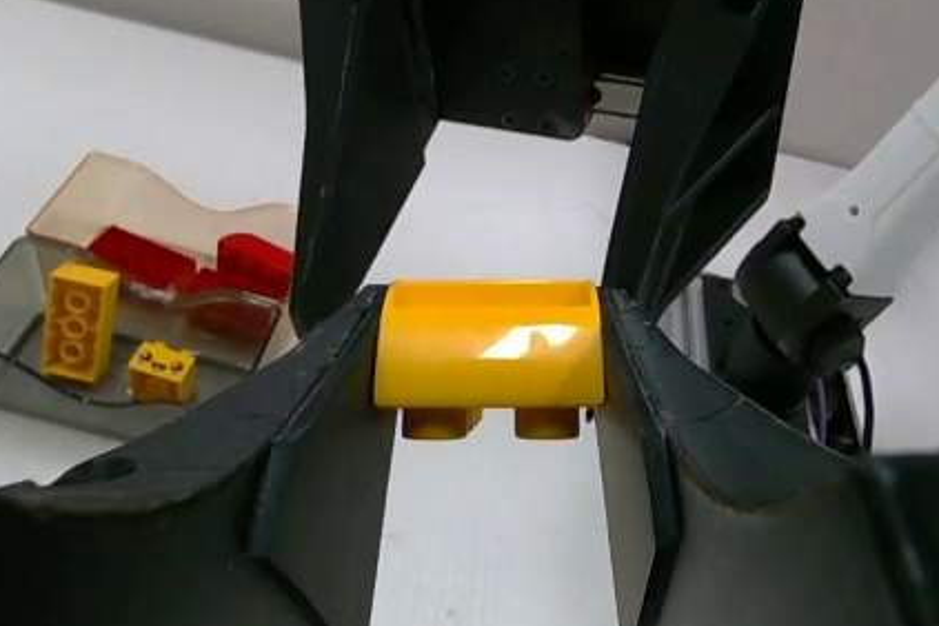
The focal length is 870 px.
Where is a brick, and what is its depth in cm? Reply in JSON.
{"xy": [487, 347], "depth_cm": 11.9}
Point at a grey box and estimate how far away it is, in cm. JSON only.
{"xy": [16, 334], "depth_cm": 52.0}
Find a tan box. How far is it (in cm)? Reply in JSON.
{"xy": [123, 200], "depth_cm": 57.4}
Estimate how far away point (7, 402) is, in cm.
49.4
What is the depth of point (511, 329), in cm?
12.0
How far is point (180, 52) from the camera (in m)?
0.759
